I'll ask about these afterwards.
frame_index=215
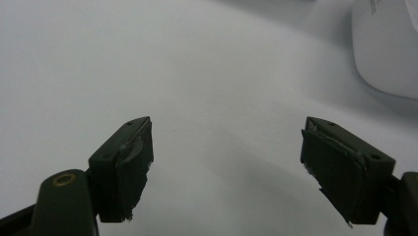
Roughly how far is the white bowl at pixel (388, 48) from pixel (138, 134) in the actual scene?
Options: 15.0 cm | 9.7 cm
15.0 cm
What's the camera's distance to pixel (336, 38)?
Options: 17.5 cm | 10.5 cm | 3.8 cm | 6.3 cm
17.5 cm
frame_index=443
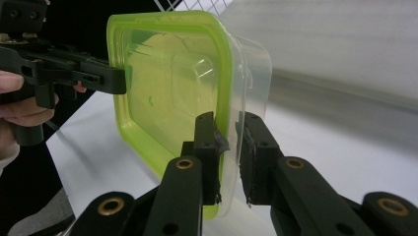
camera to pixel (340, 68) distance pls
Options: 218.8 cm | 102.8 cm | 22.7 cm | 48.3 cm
22.7 cm
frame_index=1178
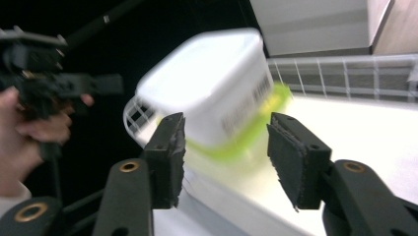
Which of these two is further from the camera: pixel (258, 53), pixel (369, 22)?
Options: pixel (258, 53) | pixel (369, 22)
pixel (369, 22)
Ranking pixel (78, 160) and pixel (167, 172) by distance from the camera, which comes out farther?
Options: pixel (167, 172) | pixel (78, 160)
pixel (78, 160)
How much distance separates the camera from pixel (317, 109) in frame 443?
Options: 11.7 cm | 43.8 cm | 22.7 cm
22.7 cm
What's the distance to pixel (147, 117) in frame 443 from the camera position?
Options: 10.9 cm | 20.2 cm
20.2 cm
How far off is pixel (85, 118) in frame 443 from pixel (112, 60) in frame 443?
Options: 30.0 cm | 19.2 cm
30.0 cm
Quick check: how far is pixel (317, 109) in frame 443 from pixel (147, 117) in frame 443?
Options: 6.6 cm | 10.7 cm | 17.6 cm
17.6 cm
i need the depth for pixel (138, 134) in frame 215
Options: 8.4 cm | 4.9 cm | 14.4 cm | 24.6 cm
8.4 cm
